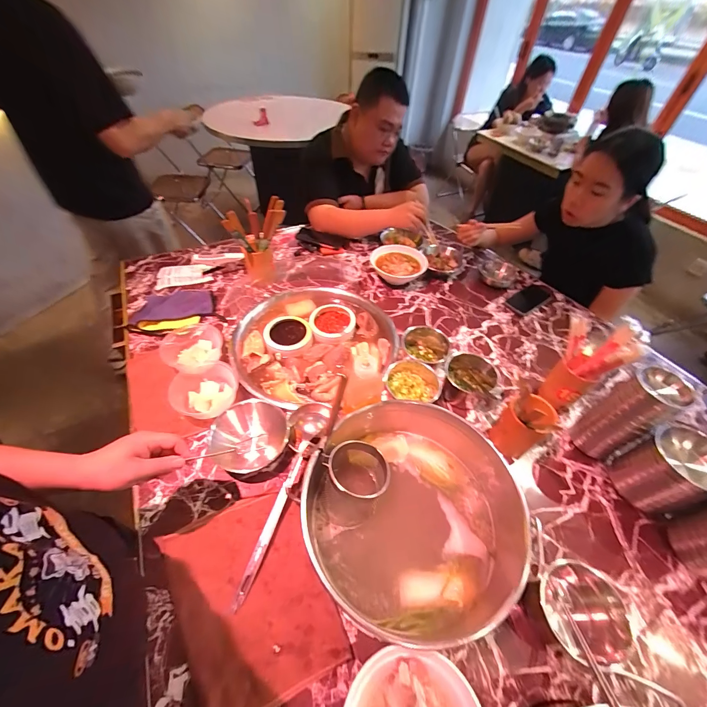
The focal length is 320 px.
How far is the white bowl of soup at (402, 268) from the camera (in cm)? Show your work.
Edge pixels: (370, 264), (428, 264)
Physical size: about 19.1 cm
Size in pixels = 428 - 370 = 58 px
Distance from the camera = focal length * physical size / size in pixels = 320 * 19.1 / 58 = 105.4 cm
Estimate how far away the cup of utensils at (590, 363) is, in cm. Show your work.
Edge pixels: (536, 394), (630, 326)
Physical size: about 25.3 cm
Size in pixels = sqrt((630 - 536)^2 + (394 - 326)^2) = 116 px
Distance from the camera = focal length * physical size / size in pixels = 320 * 25.3 / 116 = 69.8 cm
